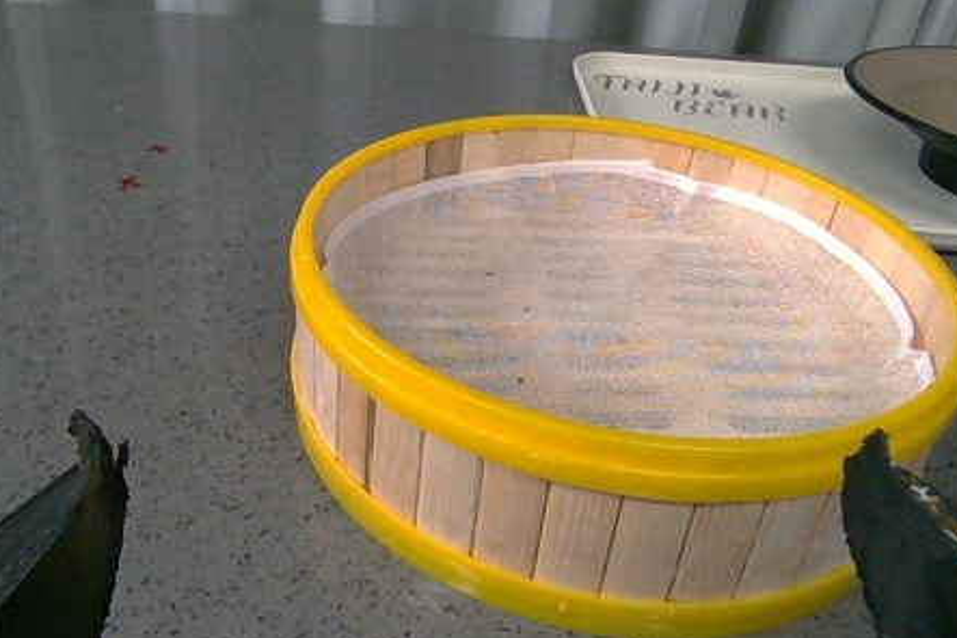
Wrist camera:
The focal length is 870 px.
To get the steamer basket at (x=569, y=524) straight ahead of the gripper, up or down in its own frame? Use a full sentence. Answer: In the gripper's frame, the vertical direction toward the steamer basket at (x=569, y=524) is down.
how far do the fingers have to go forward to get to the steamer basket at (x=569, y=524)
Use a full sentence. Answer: Depth-wise, along the approach, the steamer basket lies in front of the fingers by 8.2 centimetres.
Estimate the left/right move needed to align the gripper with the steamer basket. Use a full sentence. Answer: The left-right offset of the steamer basket with respect to the end effector is 3.4 centimetres to the right.
